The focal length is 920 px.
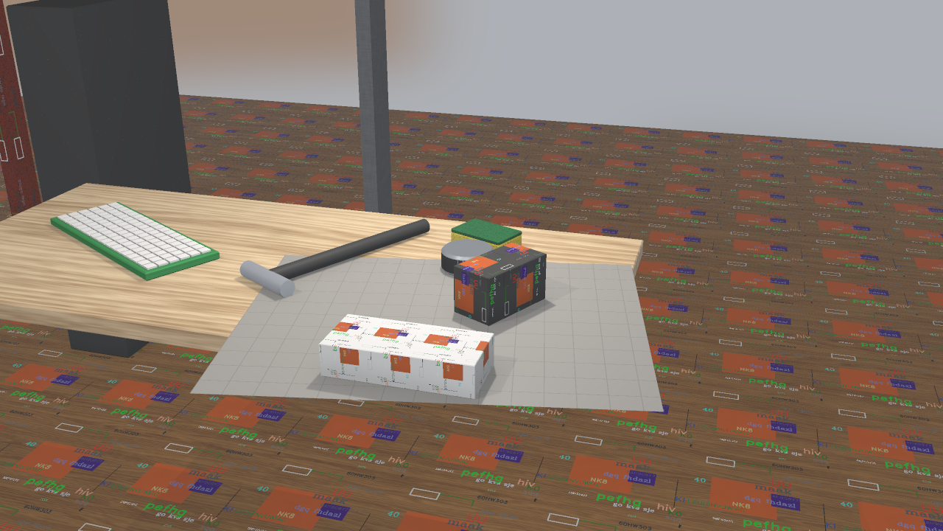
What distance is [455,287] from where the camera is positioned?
1.32 m

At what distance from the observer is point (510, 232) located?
5.028ft

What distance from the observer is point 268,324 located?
129.9 centimetres

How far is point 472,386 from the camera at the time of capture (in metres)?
1.10

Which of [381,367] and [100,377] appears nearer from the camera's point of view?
[381,367]

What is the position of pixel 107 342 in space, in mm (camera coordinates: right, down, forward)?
(-1180, 249, 2985)

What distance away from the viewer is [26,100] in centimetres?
271.8

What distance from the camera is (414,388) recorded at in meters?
1.13

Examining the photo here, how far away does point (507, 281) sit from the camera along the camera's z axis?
1.29 m

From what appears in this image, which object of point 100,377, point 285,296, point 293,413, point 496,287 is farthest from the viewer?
point 100,377

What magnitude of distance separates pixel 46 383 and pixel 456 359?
217.6cm

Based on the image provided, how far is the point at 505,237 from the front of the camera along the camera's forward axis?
1511 mm

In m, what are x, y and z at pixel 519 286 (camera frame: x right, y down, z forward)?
(0.069, 0.030, 1.320)

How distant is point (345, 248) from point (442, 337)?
15.63 inches

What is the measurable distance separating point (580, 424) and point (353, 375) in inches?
62.14

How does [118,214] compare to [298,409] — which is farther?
[298,409]

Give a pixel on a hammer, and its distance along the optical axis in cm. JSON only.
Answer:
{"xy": [325, 259], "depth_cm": 147.1}

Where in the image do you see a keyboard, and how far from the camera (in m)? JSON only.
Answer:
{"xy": [135, 240], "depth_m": 1.550}

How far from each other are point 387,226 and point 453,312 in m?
0.38
